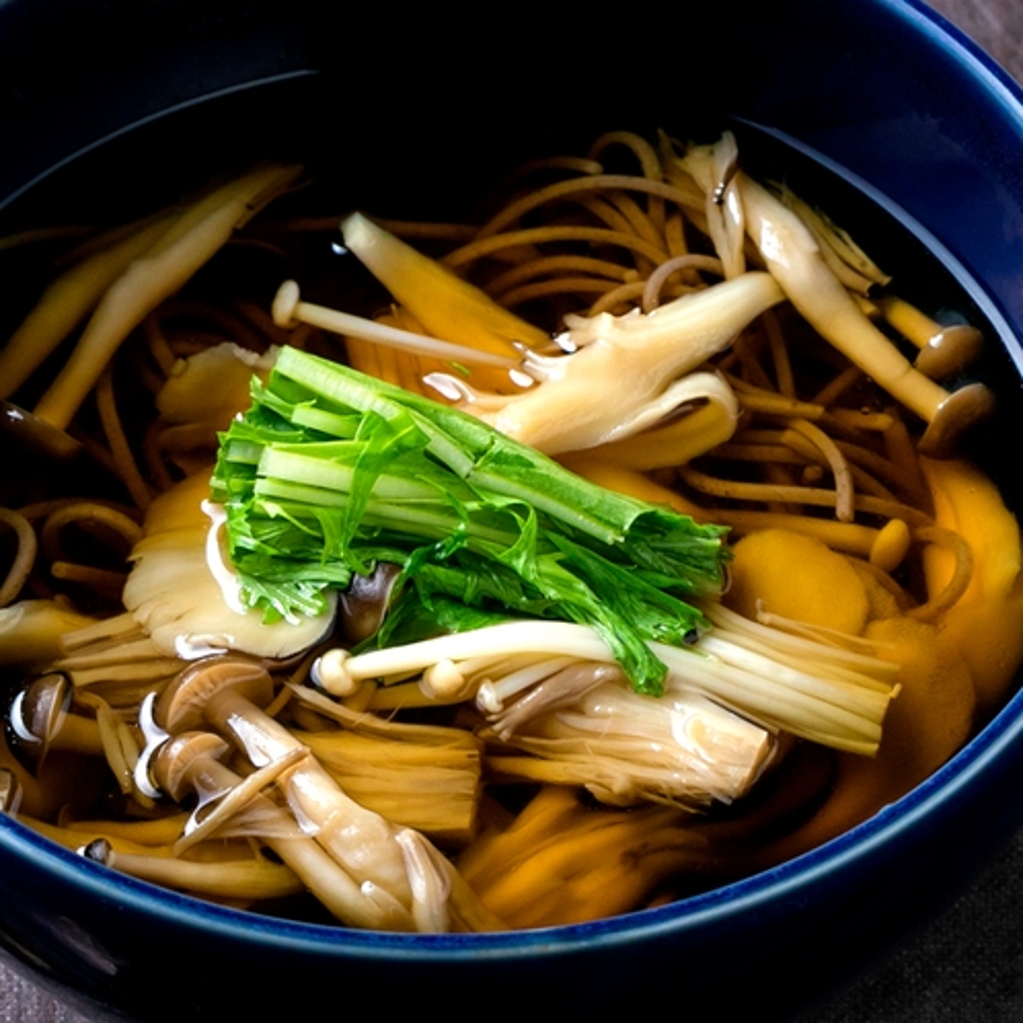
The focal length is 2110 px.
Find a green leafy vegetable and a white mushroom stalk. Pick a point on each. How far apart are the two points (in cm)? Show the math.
Green leafy vegetable: at (444, 520), depth ~ 22.9 cm
White mushroom stalk: at (701, 668), depth ~ 22.9 cm
Difference across the image ~ 3.2 cm
Depth difference = 22.9 - 22.9 = 0.0 cm
Distance = sqrt(difference across the image**2 + depth difference**2) = sqrt(3.2**2 + 0.0**2) = 3.2 cm
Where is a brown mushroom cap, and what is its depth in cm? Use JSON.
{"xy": [206, 687], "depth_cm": 22.5}
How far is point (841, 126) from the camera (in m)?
0.27
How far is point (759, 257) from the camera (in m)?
0.27
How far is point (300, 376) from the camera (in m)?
0.23
